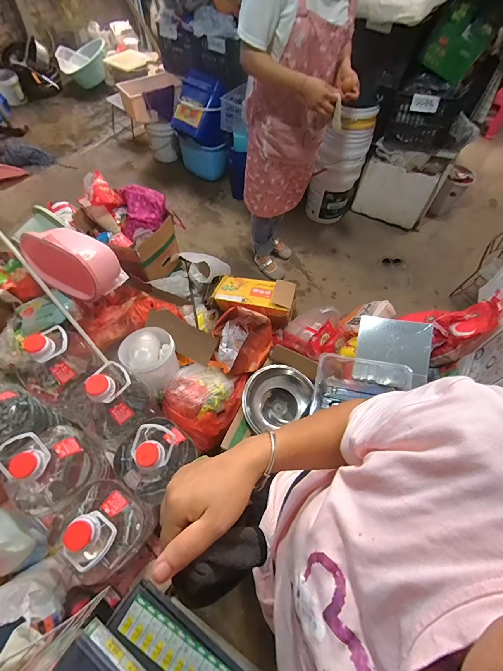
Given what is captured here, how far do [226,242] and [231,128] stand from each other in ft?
2.109

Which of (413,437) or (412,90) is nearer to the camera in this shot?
(413,437)

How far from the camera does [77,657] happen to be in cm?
60.1

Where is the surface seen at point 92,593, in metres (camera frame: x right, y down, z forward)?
(-0.479, 0.773, 0.930)

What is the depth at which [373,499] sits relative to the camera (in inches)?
9.32

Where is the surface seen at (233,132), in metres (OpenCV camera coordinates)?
(-0.106, -1.167, 1.782)

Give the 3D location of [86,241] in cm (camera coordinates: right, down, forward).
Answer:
(-69.5, -39.3, 130.2)

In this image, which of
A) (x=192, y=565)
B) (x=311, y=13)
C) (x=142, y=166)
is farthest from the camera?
(x=142, y=166)

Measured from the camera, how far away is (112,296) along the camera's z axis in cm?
141.8

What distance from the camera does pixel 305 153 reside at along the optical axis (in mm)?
1221

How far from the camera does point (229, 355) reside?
132.2 cm

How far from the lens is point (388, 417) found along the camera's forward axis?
254mm

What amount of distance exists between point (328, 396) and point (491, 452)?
38.94 inches

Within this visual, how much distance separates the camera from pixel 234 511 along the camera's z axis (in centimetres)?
28.5

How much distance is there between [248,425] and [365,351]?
516 mm

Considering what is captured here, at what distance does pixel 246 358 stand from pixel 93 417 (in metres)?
0.731

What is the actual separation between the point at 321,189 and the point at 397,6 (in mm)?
742

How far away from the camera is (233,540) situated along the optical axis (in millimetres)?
293

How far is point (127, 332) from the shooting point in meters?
1.405

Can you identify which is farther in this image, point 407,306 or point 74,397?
point 407,306

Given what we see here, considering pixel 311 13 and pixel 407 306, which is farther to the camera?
pixel 407 306

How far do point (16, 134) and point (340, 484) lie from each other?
2875mm

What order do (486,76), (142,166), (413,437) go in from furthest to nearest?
(142,166), (486,76), (413,437)
